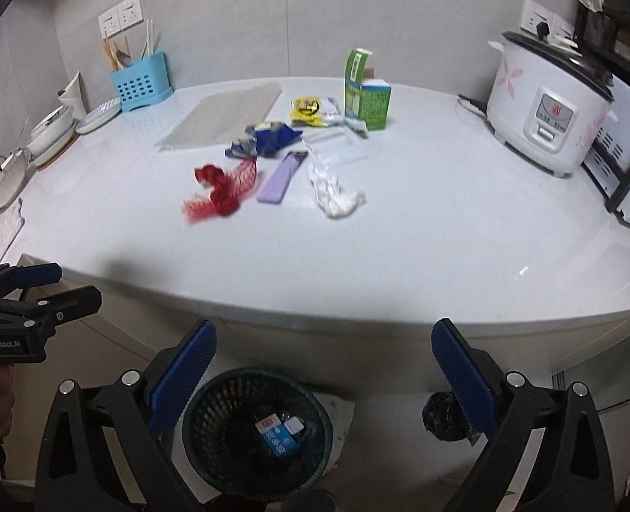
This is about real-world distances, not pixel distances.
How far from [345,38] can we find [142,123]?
480 millimetres

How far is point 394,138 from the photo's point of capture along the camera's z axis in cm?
35.4

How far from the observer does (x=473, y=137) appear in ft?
1.22

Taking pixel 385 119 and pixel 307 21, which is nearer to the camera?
pixel 385 119

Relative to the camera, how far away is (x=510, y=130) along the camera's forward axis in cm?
32.8

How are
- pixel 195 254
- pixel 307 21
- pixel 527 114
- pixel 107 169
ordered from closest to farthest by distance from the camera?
pixel 195 254 → pixel 527 114 → pixel 107 169 → pixel 307 21

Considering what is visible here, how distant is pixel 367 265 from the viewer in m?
0.23

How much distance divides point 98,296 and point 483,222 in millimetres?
366

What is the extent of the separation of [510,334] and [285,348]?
293mm

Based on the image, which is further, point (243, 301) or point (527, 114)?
point (527, 114)

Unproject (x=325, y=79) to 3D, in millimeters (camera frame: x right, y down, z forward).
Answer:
(21, -396, 509)

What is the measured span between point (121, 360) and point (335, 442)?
631mm

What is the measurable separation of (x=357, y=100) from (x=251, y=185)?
0.19 metres

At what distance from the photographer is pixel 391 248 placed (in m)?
0.24

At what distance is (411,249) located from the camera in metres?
0.24

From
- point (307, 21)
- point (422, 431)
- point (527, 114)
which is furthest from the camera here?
point (422, 431)

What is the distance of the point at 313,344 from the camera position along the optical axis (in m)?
0.34

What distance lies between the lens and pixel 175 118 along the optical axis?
435 millimetres

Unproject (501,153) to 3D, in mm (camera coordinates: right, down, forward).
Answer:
(317, -174, 351)

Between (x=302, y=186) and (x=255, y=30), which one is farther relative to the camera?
(x=255, y=30)

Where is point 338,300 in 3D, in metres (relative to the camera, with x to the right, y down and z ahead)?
(0.018, 0.036, 0.214)

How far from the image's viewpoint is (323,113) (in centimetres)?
36.2

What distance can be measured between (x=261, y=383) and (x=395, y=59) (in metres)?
0.76
